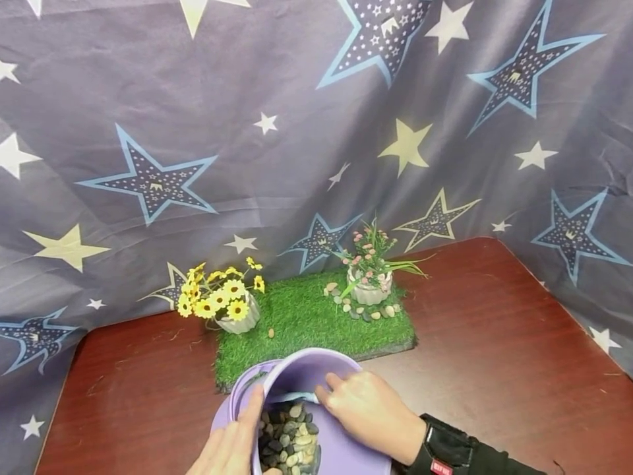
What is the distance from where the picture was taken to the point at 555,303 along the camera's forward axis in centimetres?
63.6

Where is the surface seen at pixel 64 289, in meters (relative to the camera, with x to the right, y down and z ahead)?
(-0.459, 0.106, 0.578)

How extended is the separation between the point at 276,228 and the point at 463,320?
1.357 feet

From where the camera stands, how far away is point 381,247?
0.625m

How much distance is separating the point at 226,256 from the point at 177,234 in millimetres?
98

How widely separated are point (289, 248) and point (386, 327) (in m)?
0.259

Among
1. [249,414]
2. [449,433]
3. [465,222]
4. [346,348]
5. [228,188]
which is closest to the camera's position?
[249,414]

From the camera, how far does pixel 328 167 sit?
18.58 inches

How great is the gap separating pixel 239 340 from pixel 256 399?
0.333 metres

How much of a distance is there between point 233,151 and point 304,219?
190 mm

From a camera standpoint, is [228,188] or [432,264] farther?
[432,264]

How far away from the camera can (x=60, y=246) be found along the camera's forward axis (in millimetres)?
506

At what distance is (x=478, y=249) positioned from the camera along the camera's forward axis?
75.0 centimetres

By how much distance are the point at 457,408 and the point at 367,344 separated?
0.180m

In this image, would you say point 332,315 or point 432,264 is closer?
point 332,315

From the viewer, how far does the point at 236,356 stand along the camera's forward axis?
630 mm

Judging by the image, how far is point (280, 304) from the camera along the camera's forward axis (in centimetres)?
69.2

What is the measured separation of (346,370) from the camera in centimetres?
44.3

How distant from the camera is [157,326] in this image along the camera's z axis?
71.9cm

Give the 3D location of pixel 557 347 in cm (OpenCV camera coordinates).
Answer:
(42.6, 21.7, 57.8)

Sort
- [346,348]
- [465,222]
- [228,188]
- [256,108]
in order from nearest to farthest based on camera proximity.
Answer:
[256,108]
[228,188]
[346,348]
[465,222]

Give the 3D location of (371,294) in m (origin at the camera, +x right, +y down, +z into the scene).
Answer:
(0.108, 0.124, 0.638)

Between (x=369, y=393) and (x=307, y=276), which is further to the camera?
(x=307, y=276)
